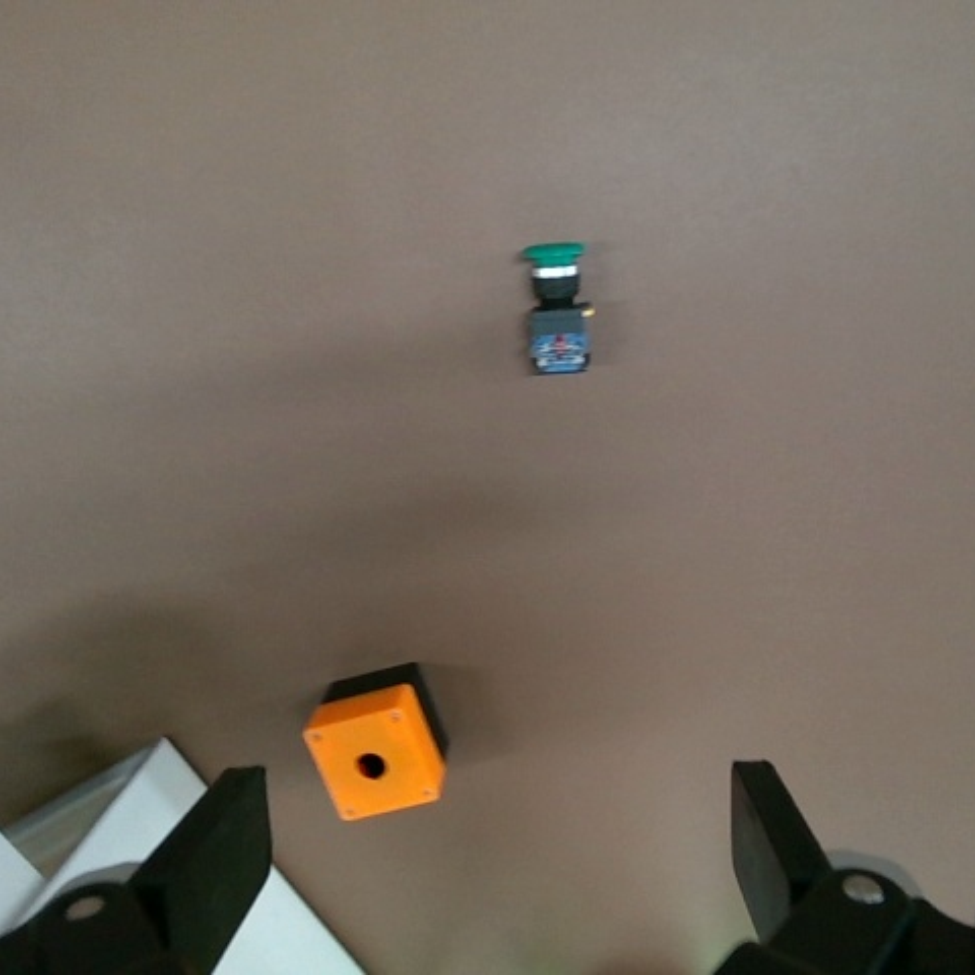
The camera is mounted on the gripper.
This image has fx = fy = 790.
| gripper opening for the orange box at pixel (374,736) | 91 mm |
